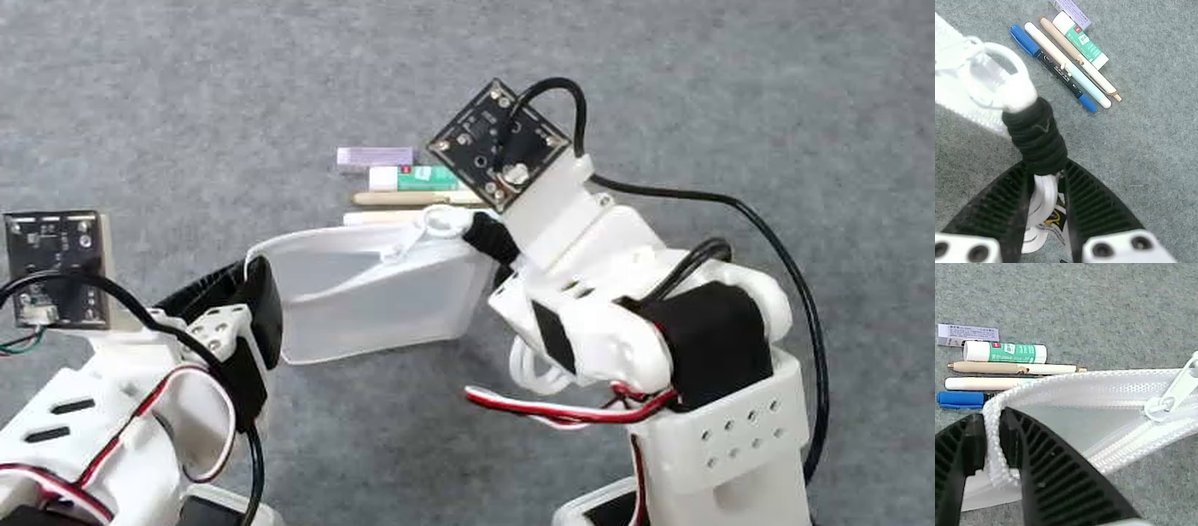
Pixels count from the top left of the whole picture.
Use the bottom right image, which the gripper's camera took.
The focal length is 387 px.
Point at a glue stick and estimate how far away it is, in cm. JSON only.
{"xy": [1003, 351], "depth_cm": 34.7}
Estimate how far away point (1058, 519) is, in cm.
8.5
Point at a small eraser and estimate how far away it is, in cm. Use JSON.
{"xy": [957, 333], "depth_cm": 34.5}
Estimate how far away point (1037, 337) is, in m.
0.37
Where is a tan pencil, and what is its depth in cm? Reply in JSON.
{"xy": [1014, 367], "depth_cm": 34.5}
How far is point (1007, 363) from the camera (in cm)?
34.4
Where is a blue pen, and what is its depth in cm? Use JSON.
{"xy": [961, 399], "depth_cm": 31.5}
